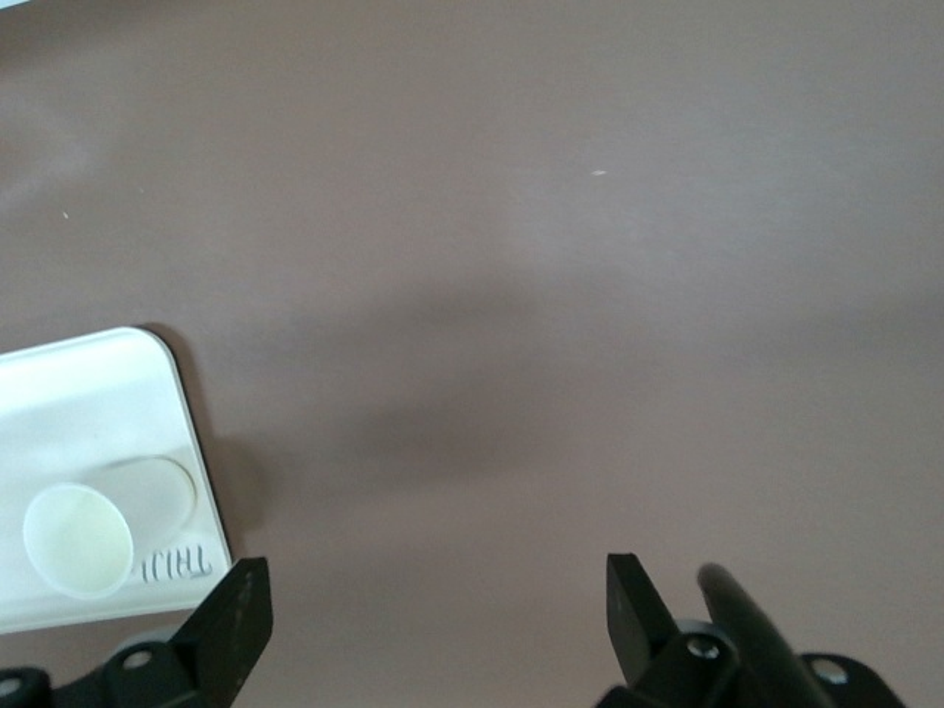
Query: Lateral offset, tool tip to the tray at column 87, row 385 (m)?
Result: 0.279 to the left
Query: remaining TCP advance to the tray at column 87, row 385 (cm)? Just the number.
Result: 26.8
